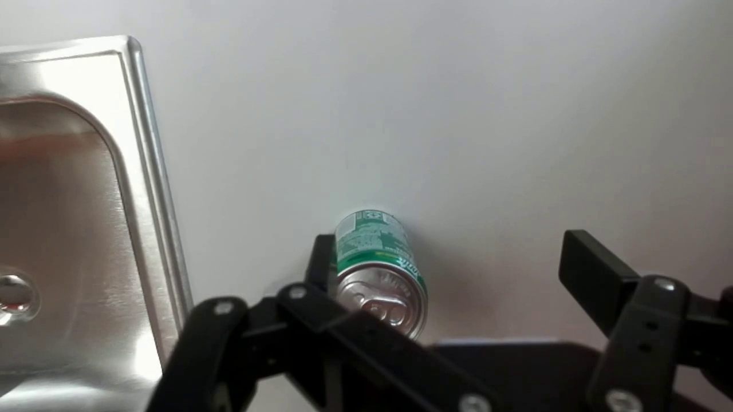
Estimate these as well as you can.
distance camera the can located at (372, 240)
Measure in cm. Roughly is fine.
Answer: About 23 cm.
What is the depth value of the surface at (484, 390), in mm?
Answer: Somewhere near 73 mm.
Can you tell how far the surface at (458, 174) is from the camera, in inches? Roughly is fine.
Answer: Roughly 12 in.
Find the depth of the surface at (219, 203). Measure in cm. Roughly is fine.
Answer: About 30 cm.
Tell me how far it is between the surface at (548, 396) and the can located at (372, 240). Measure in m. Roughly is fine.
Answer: Estimated: 0.16 m.
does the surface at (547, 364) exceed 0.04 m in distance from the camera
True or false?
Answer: True.
